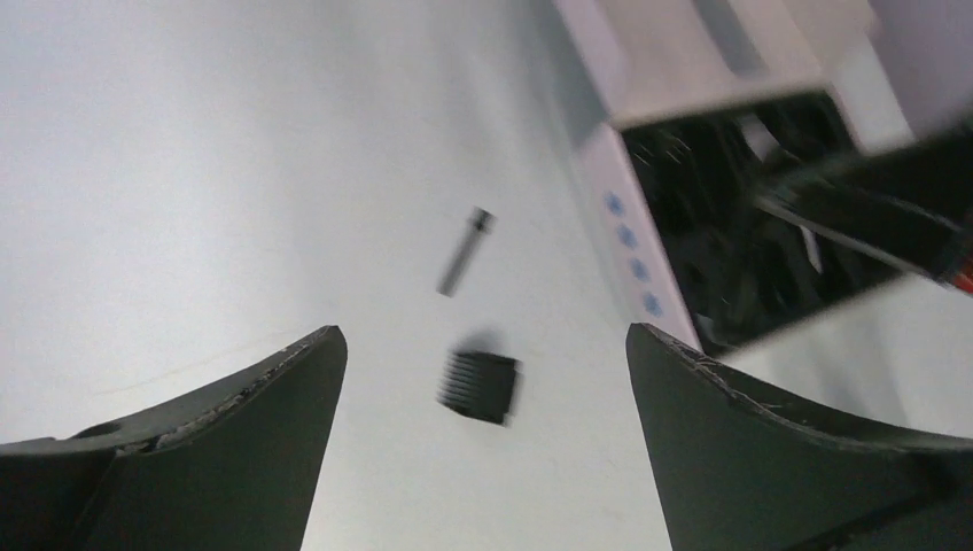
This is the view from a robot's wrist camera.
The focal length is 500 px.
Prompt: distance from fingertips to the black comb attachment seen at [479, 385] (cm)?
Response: Approximately 23 centimetres

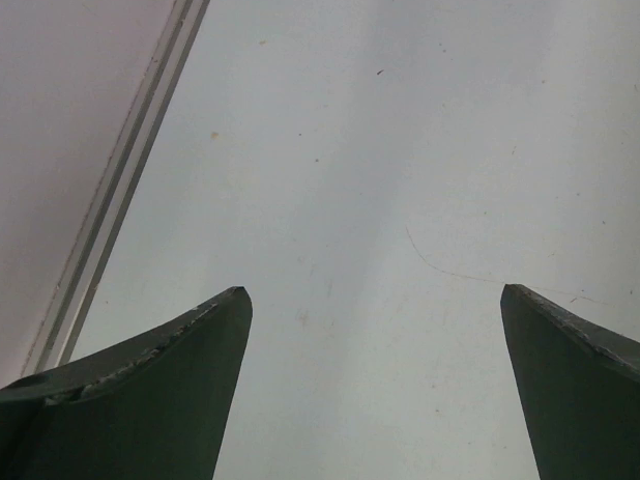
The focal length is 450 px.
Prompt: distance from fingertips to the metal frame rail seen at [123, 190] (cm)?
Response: Approximately 34 centimetres

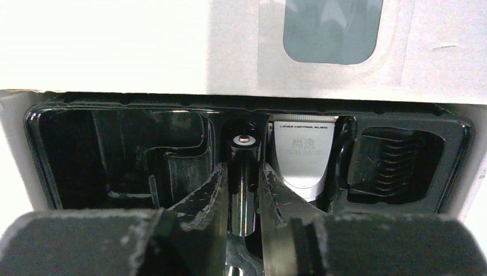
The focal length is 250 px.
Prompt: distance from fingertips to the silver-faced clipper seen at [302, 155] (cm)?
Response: Approximately 4 centimetres

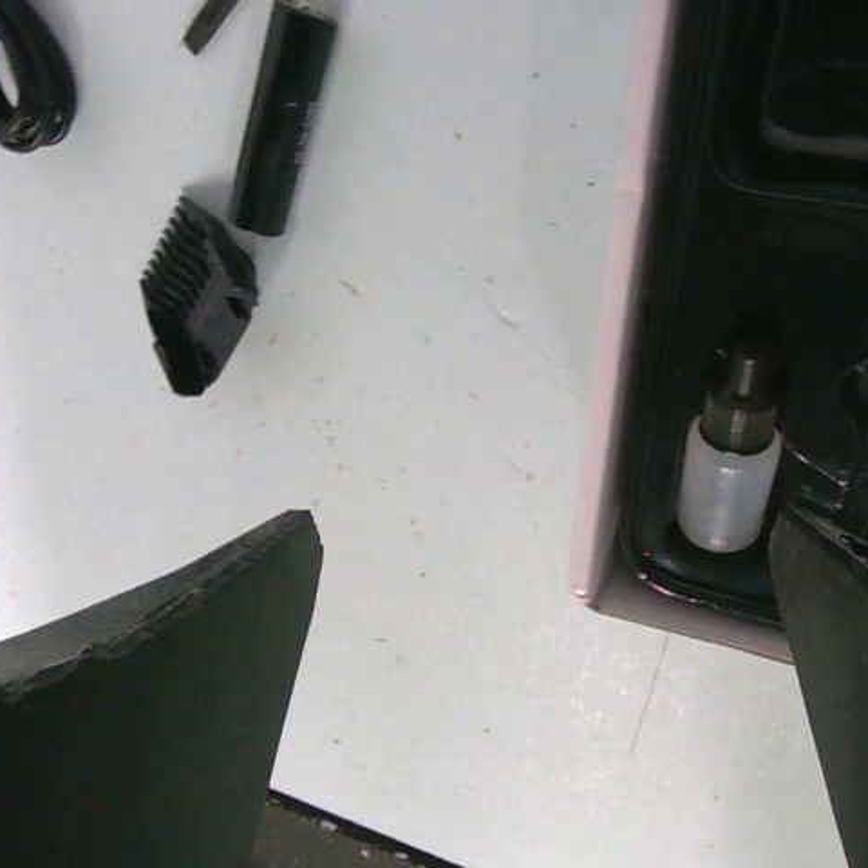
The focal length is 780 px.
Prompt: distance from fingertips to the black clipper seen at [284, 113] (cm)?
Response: Approximately 15 centimetres

